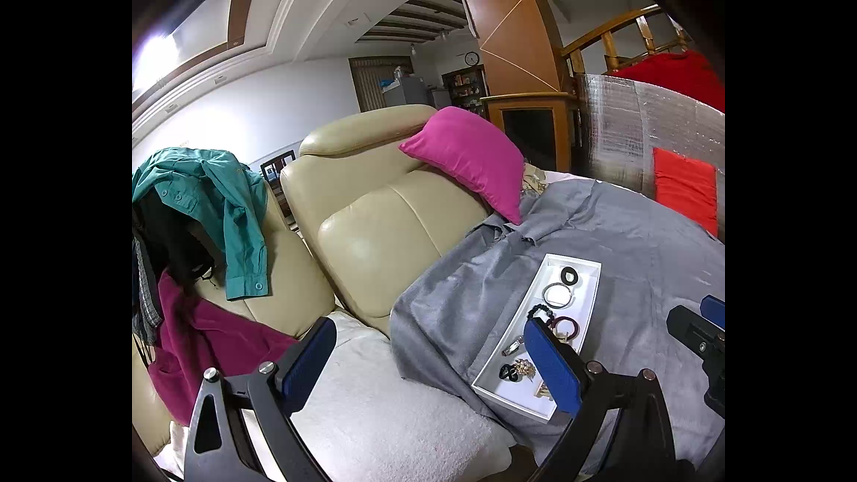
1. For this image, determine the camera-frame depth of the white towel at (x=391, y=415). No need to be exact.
30 centimetres.
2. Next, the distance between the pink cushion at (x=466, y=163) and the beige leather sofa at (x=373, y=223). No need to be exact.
29 centimetres.
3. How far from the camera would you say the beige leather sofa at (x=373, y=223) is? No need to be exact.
55 centimetres.
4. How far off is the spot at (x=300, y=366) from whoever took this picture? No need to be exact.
7 centimetres.
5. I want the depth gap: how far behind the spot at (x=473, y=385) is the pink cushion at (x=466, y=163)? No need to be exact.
27 centimetres.
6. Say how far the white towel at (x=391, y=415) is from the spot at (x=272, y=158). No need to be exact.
390 centimetres.
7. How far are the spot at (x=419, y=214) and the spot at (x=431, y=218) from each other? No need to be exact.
3 centimetres.
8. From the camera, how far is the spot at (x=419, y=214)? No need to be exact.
58 centimetres.
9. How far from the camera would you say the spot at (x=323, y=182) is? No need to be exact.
57 centimetres.
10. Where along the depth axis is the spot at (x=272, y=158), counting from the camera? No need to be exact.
276 centimetres.
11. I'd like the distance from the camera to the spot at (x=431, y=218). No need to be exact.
59 centimetres.
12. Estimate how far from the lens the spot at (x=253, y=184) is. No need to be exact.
53 centimetres.
